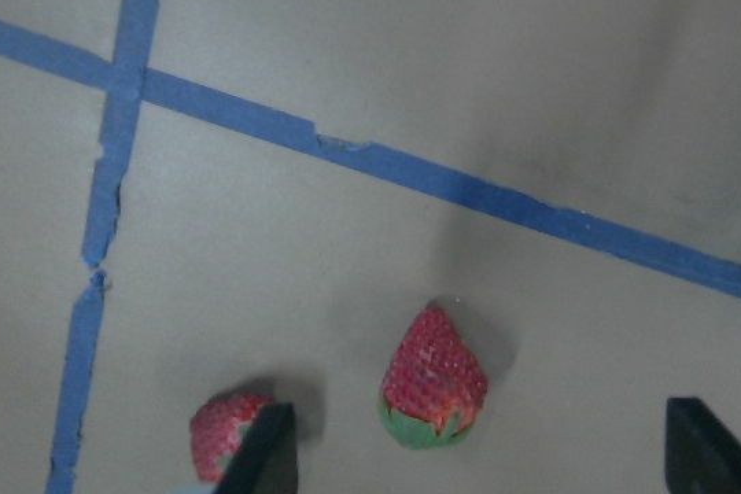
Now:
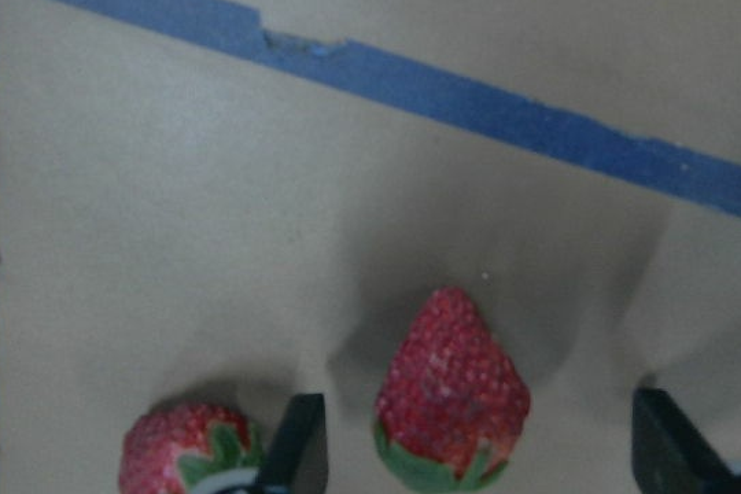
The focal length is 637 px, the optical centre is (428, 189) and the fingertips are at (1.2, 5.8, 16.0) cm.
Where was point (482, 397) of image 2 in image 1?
[455, 379]
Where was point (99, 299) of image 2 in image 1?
[180, 316]
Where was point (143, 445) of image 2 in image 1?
[211, 420]
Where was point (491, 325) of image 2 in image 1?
[461, 332]
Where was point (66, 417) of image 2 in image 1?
[142, 407]
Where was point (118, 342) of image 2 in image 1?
[190, 348]
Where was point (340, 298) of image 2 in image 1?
[356, 314]
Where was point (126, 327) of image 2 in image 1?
[198, 337]
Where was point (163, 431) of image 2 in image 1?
[226, 411]
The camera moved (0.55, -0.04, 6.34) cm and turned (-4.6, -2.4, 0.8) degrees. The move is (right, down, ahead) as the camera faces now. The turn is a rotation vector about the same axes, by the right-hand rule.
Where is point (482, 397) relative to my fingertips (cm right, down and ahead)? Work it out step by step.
Same point in image 1: (455, 379)
Lens distortion: small
Corrected for the turn = (455, 379) rotated by (4.6, 2.4, -0.8) degrees = (483, 324)
Shift in y = 324 − 397 = -73 px
Pixels from centre = 324 − 189 = 135 px
Depth = (focal length × move down − pixels from centre × move ahead) / shift = (637 × (-0.04) − 135 × 6.34) / (-73) = (-25.48 − 855.9) / (-73) = -881.38 / (-73) = 12.1 cm
Right of the camera = (x − centre x) × depth / focal length = (482 − 428) × 12.1 / 637 = 1.0 cm
Down from the camera = (y − centre y) × depth / focal length = (397 − 189) × 12.1 / 637 = 4.0 cm
From the fingertips = (right, down, depth) − fingertips = (1.0, 4.0, 12.1) − (1.2, 5.8, 16.0) = (-0.2, -1.8, -3.9) cm
Between the fingers? no
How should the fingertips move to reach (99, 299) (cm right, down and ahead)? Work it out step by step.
Same point in image 1: (180, 316)
Lens distortion: small
Corrected for the turn = (180, 316) rotated by (4.6, 2.4, -0.8) degrees = (215, 265)
Shift in x = 215 − 99 = 116 px
Pixels from centre = 215 − 428 = -213 px
Depth = (focal length × move right − pixels from centre × move ahead) / shift = (637 × 0.55 − (-213) × 6.34) / 116 = (350.35 − (-1350.42)) / 116 = 1700.77 / 116 = 14.7 cm
Right of the camera = (x − centre x) × depth / focal length = (99 − 428) × 14.7 / 637 = -7.6 cm
Down from the camera = (y − centre y) × depth / focal length = (299 − 189) × 14.7 / 637 = 2.5 cm
From the fingertips = (right, down, depth) − fingertips = (-7.6, 2.5, 14.7) − (1.2, 5.8, 16.0) = (-8.8, -3.3, -1.3) cm
Between the fingers? no
